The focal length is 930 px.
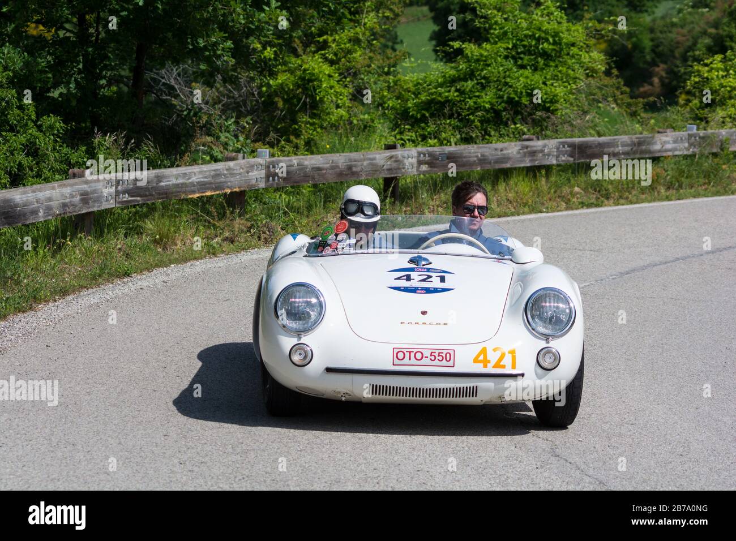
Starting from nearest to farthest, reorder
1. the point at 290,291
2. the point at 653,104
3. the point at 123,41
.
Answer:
the point at 290,291
the point at 123,41
the point at 653,104

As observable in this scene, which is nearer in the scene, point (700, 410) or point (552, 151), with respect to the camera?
point (700, 410)

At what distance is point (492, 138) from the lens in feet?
53.6

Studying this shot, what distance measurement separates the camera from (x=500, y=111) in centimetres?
1667

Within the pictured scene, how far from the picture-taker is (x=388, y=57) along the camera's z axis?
24.5 meters

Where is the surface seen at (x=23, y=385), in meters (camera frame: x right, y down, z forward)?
(-2.10, 0.70, 5.67)

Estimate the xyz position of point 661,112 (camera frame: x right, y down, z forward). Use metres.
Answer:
(6.15, -3.31, 19.47)

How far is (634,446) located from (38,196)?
5741 mm

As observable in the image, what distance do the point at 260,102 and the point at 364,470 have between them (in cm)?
1407

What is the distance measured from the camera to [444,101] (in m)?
17.0

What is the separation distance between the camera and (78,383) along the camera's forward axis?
5.77 meters

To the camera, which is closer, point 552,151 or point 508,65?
point 552,151

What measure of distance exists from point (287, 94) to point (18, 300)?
9854mm

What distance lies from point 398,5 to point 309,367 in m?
24.3

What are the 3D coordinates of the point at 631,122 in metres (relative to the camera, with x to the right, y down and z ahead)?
(5.02, -2.82, 17.70)

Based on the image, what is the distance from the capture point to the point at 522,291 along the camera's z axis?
5180 millimetres

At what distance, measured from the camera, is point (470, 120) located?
661 inches

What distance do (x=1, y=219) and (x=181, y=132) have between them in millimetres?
6877

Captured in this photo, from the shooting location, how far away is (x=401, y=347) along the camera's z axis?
15.6 feet

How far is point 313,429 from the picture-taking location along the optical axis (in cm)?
498

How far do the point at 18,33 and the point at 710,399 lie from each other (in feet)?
34.9
